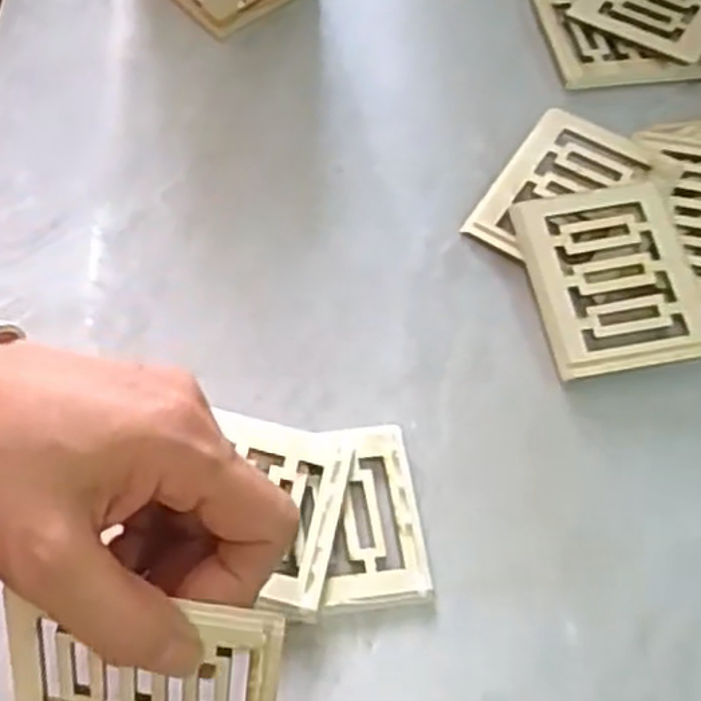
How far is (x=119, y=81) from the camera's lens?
0.419 m

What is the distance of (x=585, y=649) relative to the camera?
1.066 feet

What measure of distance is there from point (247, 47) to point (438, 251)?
0.146 meters

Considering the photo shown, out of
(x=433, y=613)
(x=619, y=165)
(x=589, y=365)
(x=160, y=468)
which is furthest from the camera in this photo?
(x=619, y=165)

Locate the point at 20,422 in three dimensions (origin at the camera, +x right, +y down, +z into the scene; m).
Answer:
(-0.086, 0.019, 0.229)

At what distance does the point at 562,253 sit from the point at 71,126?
0.228m

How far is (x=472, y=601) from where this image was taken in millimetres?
327

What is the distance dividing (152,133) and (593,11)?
0.758ft

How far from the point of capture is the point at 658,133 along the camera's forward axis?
1.366 ft

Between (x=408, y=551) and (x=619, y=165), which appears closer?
(x=408, y=551)

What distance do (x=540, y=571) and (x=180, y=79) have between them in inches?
10.71

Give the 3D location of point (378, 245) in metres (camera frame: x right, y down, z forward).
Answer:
(0.012, -0.046, 0.395)

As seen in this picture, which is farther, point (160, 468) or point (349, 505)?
point (349, 505)

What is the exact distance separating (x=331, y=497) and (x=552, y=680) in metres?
0.096

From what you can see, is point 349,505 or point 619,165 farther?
point 619,165

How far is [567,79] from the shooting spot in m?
0.437

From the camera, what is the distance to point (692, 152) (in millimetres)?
413

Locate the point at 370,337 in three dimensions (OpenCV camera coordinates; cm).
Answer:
(0.8, -0.6, 37.3)

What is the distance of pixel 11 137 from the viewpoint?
396 millimetres

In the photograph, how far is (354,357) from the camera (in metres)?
0.368

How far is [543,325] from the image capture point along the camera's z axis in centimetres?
37.7

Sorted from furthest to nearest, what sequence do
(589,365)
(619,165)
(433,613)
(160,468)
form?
(619,165)
(589,365)
(433,613)
(160,468)

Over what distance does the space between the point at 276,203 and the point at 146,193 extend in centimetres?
5.8
